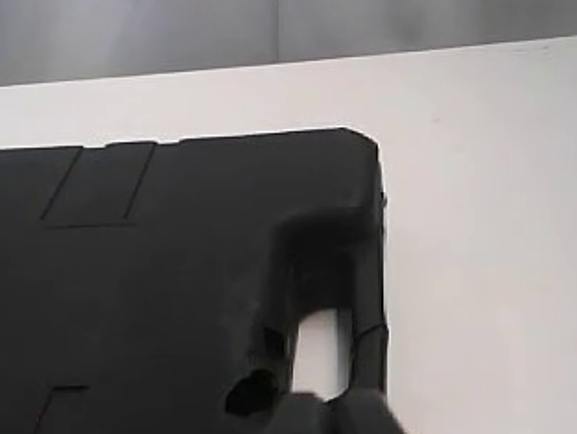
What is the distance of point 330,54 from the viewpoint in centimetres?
82.6

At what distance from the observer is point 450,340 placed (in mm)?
406

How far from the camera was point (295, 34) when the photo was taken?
823 mm

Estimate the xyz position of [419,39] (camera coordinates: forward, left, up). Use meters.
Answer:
(0.813, -0.116, 0.157)

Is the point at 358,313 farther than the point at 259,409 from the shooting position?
Yes

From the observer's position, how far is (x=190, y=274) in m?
0.365

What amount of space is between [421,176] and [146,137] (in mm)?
191

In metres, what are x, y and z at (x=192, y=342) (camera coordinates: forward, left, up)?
(0.329, 0.035, -0.046)

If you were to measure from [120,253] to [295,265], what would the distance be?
0.251 feet

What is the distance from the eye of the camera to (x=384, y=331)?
0.384 m

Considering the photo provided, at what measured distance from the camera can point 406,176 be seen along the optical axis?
0.530m

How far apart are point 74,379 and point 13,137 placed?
1.127ft

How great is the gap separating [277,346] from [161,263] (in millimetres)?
64

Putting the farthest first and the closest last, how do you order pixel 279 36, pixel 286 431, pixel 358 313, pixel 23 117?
pixel 279 36 → pixel 23 117 → pixel 358 313 → pixel 286 431

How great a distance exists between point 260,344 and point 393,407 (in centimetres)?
7.8

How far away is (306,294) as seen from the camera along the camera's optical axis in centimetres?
42.3

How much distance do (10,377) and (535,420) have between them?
0.664 ft

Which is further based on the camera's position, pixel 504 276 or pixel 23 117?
pixel 23 117

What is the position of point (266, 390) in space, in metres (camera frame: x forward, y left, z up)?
(0.317, 0.008, -0.061)

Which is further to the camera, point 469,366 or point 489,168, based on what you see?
point 489,168

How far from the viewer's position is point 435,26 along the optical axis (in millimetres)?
807

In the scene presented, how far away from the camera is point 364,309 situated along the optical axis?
0.389m

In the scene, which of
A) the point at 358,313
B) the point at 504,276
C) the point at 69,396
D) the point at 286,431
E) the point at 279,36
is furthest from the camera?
the point at 279,36
